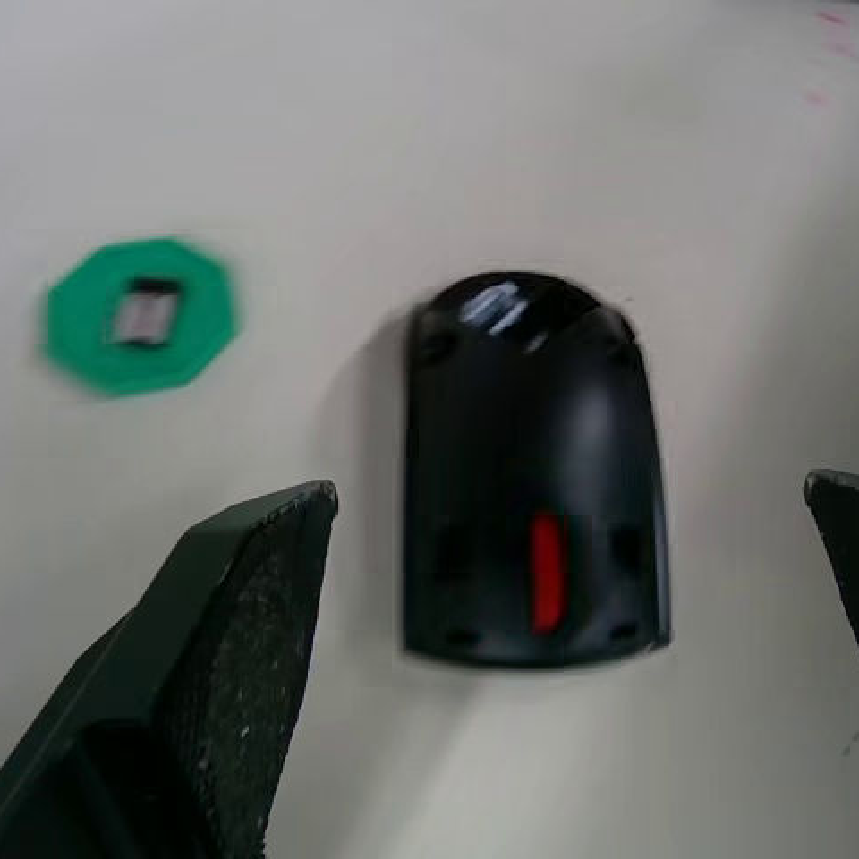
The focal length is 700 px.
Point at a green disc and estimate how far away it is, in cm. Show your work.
Location: (142, 314)
Edge pixels: (47, 329), (234, 304)
Span in the image = √((234 - 47)² + (329 - 304)²) = 189 px
Actual span ≈ 4.6 cm
Distance from the camera = focal length × actual span / span in the image = 700 × 4.6 / 189 = 17.0 cm
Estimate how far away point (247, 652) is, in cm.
7.0
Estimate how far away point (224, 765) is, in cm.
6.4
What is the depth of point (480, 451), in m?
0.151
